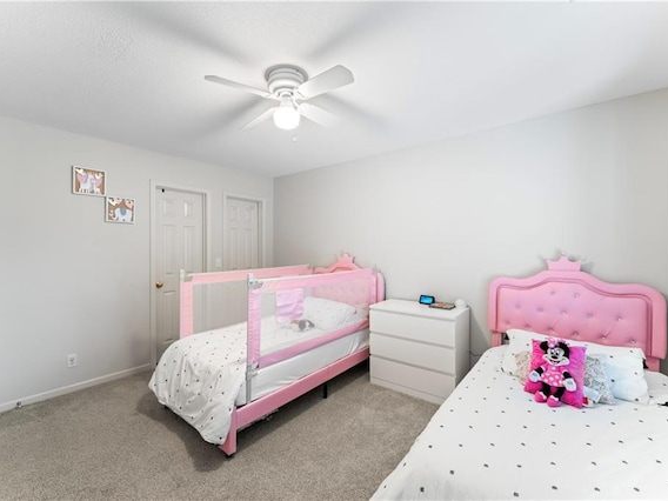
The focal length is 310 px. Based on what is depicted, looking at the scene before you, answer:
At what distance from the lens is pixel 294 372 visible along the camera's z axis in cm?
234

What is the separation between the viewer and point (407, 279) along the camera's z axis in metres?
3.31

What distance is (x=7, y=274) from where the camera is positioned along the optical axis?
2.36 meters

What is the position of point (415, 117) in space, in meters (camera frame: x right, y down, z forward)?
(0.65, -1.07, 2.50)

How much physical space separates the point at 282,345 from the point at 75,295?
2.07m

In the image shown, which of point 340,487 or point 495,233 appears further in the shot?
point 495,233

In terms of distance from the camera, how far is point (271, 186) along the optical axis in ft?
14.8

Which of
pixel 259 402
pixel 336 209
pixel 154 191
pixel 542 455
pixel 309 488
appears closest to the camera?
pixel 542 455

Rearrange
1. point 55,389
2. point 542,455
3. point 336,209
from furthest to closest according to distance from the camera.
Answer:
point 336,209, point 55,389, point 542,455

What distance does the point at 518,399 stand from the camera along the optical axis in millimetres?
1688

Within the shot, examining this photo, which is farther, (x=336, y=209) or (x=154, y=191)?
(x=336, y=209)

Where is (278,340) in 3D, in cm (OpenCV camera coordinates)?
(-42, 67, 225)

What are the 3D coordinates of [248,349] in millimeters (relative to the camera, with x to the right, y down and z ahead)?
(-569, 657, 2000)

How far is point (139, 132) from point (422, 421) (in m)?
3.41

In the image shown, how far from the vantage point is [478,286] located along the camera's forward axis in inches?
114

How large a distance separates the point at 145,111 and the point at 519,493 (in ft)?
9.98

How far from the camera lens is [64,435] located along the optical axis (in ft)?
6.74

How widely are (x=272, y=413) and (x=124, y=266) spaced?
2121 millimetres

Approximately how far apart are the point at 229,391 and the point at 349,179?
105 inches

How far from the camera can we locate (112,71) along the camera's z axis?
1754 mm

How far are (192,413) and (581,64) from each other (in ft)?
10.5

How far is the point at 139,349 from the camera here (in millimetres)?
3148

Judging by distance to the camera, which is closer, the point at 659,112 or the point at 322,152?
the point at 659,112
